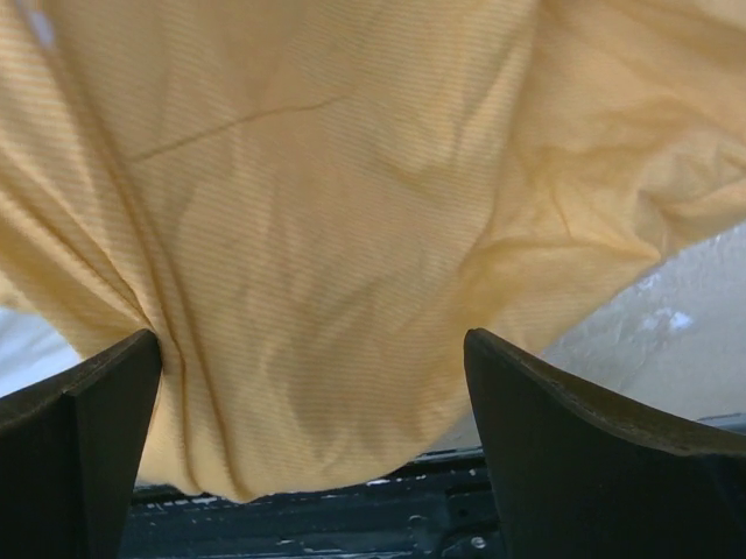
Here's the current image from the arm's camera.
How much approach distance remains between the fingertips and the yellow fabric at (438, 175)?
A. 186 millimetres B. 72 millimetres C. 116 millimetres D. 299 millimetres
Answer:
B
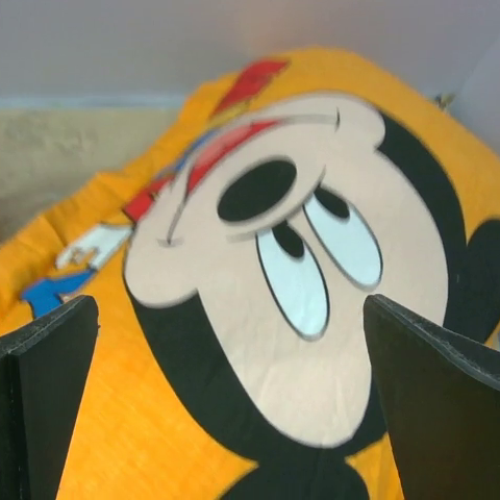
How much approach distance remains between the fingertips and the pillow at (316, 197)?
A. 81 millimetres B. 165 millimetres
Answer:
B
